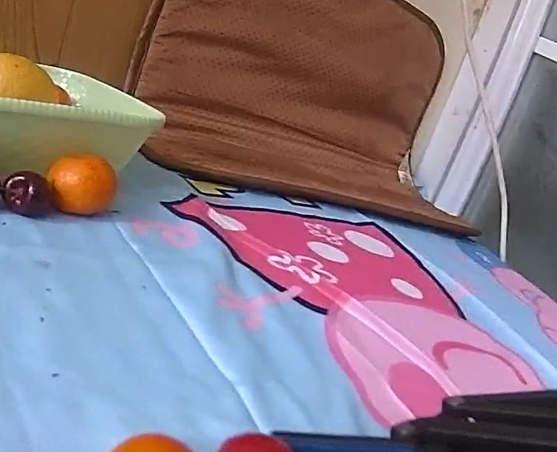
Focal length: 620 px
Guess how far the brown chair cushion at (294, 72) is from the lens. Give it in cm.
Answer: 63.7 centimeters.
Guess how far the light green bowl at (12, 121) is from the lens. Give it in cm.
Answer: 29.3 centimeters.
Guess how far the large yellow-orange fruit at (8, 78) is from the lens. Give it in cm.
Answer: 34.0 centimeters.
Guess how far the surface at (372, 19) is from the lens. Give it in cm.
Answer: 66.0 centimeters.
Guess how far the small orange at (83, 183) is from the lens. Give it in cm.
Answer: 31.0 centimeters.
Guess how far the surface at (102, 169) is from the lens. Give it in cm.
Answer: 31.9 centimeters.
